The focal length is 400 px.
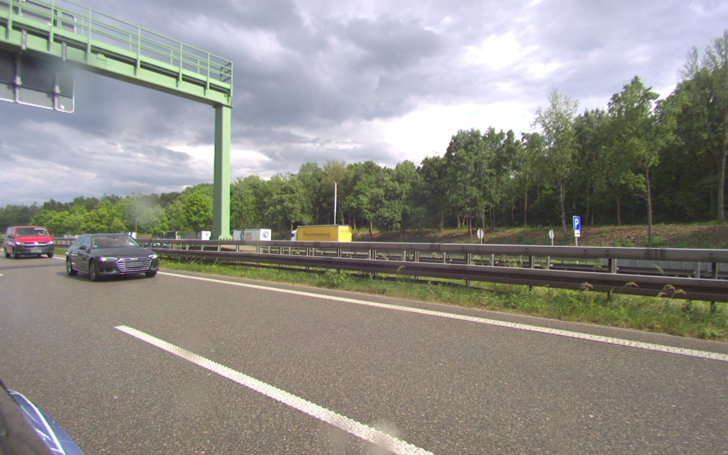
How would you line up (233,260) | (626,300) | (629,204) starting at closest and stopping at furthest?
(626,300) → (233,260) → (629,204)

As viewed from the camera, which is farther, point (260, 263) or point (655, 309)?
point (260, 263)

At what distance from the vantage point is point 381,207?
201 feet

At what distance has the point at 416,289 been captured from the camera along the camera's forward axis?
8625 millimetres

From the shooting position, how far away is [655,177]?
159 feet

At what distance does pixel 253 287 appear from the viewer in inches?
458

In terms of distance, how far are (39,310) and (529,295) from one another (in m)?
9.32

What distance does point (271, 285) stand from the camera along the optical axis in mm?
11302

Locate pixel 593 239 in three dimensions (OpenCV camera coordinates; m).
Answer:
(24.54, 1.24, 42.83)

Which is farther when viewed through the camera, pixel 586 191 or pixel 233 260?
pixel 586 191

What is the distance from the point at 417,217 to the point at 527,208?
22368 millimetres

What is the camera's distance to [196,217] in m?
75.8

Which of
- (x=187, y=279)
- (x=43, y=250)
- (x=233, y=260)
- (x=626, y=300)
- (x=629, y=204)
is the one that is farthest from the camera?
(x=629, y=204)

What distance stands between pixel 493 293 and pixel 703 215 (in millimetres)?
53221

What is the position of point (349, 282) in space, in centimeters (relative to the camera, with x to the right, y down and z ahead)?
(-36, 134, 1000)

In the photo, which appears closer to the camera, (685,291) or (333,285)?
(685,291)

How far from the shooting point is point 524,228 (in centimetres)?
6494

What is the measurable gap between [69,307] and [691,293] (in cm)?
1083

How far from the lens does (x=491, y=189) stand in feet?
187

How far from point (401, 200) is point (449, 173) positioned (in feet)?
31.5

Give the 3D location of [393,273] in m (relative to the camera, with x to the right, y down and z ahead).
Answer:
(0.70, 1.06, 9.49)

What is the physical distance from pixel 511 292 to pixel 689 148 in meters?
48.7

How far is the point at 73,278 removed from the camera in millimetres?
13345
